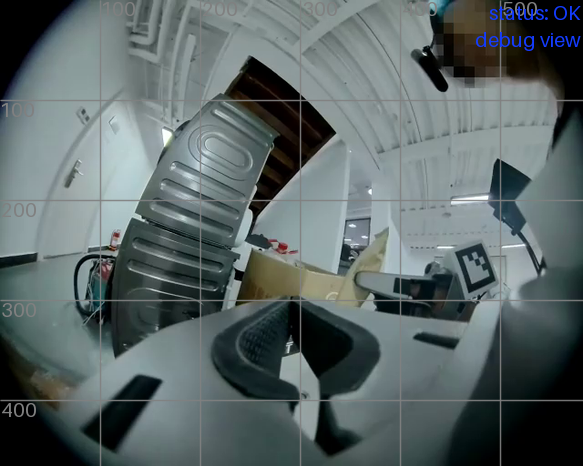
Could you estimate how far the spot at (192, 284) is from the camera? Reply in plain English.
The camera is 511 mm from the spot at (192, 284).
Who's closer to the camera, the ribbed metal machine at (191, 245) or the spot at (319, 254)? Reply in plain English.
The ribbed metal machine at (191, 245) is in front.
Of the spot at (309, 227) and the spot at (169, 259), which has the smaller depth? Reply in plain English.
It looks like the spot at (169, 259) is nearer.
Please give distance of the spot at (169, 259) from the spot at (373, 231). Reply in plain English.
Roughly 2089 mm.
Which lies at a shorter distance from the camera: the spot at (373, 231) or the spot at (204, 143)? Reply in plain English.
The spot at (204, 143) is closer to the camera.
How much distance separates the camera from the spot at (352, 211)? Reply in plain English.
The depth is 4416 mm.
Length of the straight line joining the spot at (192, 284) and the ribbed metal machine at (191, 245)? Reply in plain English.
Estimated: 176 mm.
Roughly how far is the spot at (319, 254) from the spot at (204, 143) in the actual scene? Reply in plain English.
approx 1188 mm
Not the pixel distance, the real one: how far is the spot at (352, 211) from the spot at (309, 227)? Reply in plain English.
About 3542 mm, straight-line.
